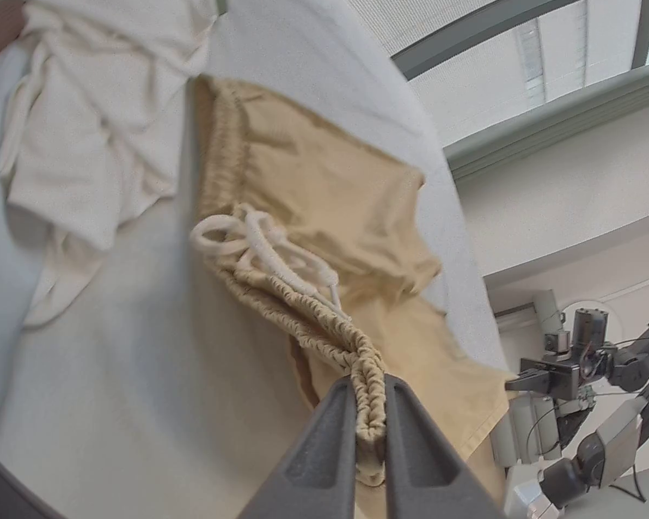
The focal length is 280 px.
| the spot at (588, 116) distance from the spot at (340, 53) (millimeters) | 1933 |
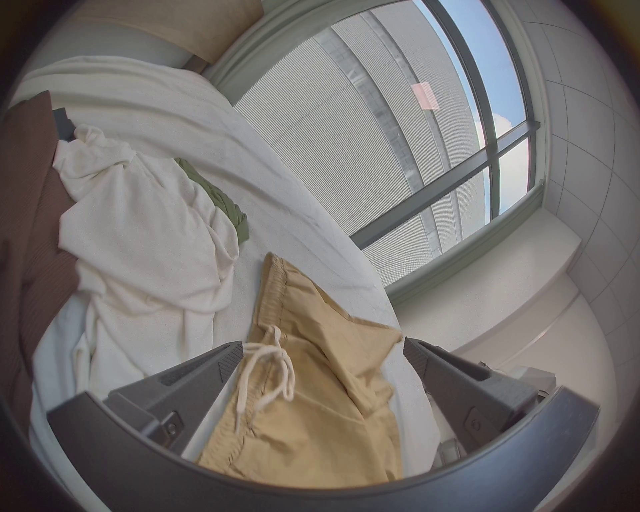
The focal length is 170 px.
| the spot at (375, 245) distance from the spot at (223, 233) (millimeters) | 1457 |
